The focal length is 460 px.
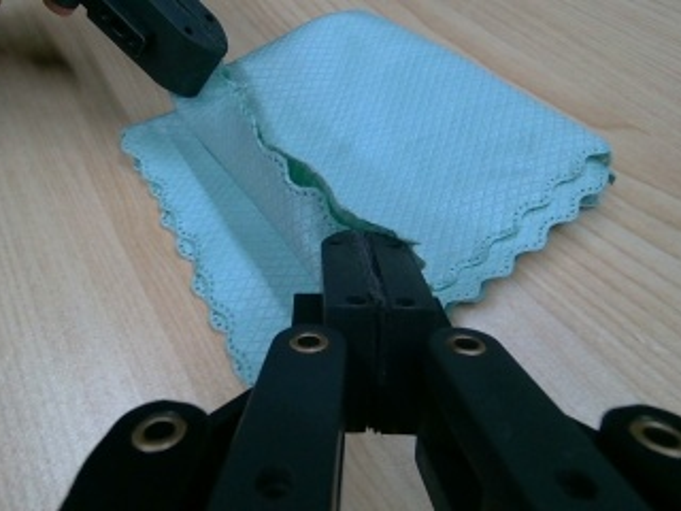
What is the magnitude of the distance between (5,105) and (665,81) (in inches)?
10.41

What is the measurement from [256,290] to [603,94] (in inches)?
6.16

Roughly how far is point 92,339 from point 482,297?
0.107m

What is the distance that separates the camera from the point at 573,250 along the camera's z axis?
0.142m

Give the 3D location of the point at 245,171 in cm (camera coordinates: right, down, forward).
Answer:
(-2.8, -2.5, 13.5)

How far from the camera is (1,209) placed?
15.0 centimetres

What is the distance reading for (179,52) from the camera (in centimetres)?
14.1

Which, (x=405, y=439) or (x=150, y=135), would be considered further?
(x=150, y=135)

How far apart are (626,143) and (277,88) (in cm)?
12.5

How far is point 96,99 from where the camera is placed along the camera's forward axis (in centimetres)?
18.2

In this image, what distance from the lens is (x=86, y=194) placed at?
154 millimetres

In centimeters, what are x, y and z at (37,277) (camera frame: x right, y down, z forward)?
(-9.1, 0.7, 13.5)

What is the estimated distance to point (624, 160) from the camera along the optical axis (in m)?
0.163

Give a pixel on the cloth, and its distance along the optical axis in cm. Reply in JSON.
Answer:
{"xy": [426, 118], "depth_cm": 14.7}

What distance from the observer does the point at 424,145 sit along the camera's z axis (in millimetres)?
143

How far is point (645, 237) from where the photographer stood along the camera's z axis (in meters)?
0.144

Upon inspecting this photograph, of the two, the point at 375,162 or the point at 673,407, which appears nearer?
the point at 673,407

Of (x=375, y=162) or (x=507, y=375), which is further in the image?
(x=375, y=162)
